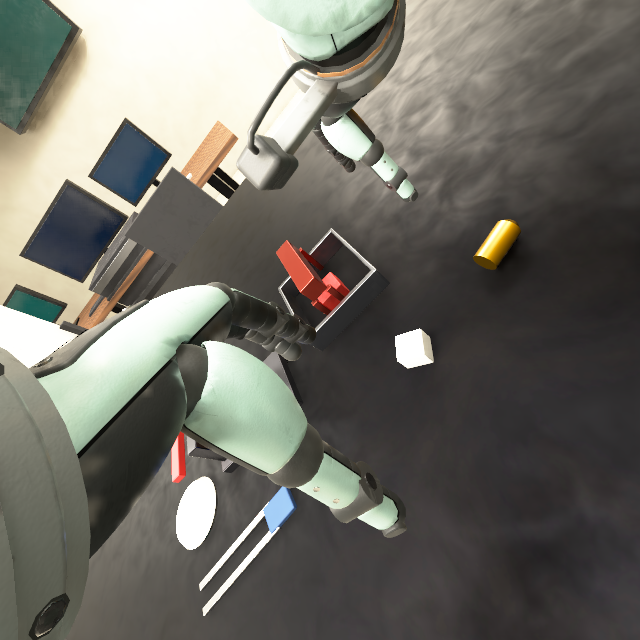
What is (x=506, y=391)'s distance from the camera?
11.93 inches

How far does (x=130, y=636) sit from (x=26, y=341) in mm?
1853

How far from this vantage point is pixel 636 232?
289 mm

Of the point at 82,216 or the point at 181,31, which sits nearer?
the point at 82,216

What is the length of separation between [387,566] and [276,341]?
0.277 m

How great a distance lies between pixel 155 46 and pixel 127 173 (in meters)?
2.023

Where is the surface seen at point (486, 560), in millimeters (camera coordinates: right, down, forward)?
(139, 200, 260)

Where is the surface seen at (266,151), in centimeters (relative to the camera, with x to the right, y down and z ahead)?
(-2.3, -7.3, 13.5)

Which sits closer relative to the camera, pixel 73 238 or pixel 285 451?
pixel 285 451

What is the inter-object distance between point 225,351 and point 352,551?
1.165 feet

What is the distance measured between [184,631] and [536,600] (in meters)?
0.466

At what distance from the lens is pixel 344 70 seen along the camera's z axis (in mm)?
155

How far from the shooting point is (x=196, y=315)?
0.088 m

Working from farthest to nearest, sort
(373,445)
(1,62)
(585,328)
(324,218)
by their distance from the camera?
(1,62) → (324,218) → (373,445) → (585,328)

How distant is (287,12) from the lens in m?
0.105

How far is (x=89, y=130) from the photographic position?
143.66 inches

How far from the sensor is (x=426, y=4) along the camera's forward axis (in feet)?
2.546

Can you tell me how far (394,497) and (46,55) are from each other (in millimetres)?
4770

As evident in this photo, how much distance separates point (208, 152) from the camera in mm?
2476

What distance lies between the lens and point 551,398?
0.278m

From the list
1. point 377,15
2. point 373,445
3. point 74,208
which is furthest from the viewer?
point 74,208

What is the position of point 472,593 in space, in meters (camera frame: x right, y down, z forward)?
(0.126, 0.225, 0.257)
